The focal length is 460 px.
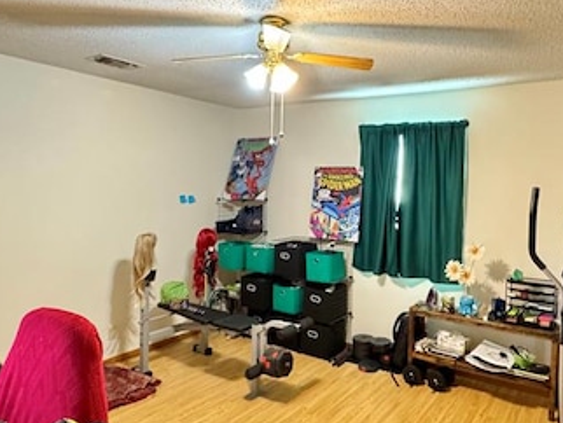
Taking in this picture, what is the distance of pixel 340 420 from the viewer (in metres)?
3.09

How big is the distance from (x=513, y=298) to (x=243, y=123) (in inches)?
130

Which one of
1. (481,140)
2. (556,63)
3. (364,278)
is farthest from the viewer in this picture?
(364,278)

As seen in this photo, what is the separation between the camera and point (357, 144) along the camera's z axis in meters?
4.33

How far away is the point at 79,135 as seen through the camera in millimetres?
3851

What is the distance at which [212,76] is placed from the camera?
3634mm

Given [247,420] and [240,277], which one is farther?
[240,277]

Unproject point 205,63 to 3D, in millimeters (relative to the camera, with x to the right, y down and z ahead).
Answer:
(-519, -1044, 3258)

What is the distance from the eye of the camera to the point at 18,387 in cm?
147

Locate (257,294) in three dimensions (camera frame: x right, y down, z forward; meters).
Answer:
(-0.21, 0.81, 4.50)

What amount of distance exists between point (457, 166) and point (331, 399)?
2119 millimetres

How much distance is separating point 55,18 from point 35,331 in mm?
1784

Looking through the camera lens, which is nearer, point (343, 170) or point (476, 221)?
point (476, 221)

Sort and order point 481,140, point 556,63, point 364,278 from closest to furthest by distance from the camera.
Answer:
point 556,63 → point 481,140 → point 364,278

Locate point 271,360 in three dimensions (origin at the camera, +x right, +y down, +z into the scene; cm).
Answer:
(-5, 111, 342)

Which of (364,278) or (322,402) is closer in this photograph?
(322,402)

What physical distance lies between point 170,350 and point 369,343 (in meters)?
1.89

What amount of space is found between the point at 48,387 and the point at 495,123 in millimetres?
3507

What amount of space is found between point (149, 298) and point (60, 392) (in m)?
2.92

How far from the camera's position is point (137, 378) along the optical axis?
3.73m

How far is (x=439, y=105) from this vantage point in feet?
12.6

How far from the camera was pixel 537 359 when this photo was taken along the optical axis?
11.1ft

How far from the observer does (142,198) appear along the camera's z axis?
4367 mm
